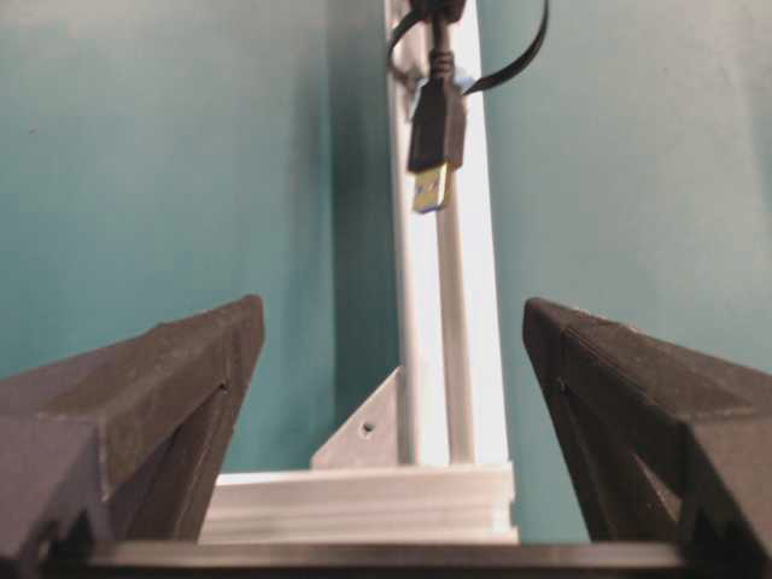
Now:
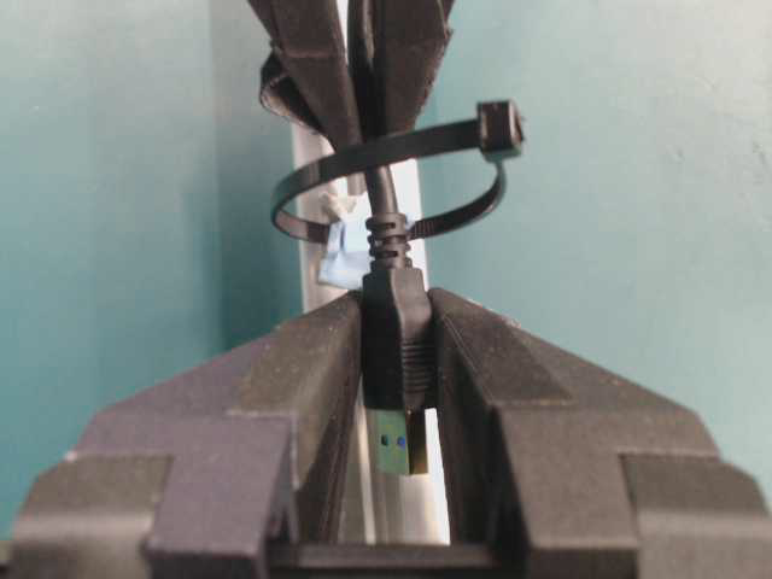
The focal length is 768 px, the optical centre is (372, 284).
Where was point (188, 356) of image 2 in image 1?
[301, 190]
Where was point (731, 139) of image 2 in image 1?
[703, 65]
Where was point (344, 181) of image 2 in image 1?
[426, 58]
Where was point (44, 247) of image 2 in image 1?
[199, 109]
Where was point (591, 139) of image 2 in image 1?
[600, 58]
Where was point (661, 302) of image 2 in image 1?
[649, 174]
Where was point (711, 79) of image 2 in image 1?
[689, 22]
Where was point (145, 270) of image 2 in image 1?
[272, 129]
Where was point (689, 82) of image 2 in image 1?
[673, 24]
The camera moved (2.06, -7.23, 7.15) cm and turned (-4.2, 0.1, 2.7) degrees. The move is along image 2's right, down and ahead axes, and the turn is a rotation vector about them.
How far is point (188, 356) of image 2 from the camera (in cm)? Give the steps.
In image 1: (301, 190)
Lens distortion: small
Without the rotation = (301, 190) rotated by (4.2, -0.1, -2.7) degrees = (293, 136)
Shift in y = 136 - 356 = -220 px
Pixels from centre = 136 - 284 = -148 px
Depth = (focal length * move down - pixels from centre * move ahead) / shift = (768 * (-7.23) - (-148) * 7.15) / (-220) = (-5552.64 - (-1058.2)) / (-220) = -4494.44 / (-220) = 20.4 cm
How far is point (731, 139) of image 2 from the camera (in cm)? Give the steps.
In image 1: (703, 65)
Lens distortion: small
Without the rotation = (703, 65) rotated by (4.2, -0.1, -2.7) degrees = (697, -13)
Shift in y = -13 - 139 = -152 px
Pixels from centre = -13 - 284 = -297 px
Depth = (focal length * move down - pixels from centre * move ahead) / shift = (768 * (-7.23) - (-297) * 7.15) / (-152) = (-5552.64 - (-2123.55)) / (-152) = -3429.09 / (-152) = 22.6 cm
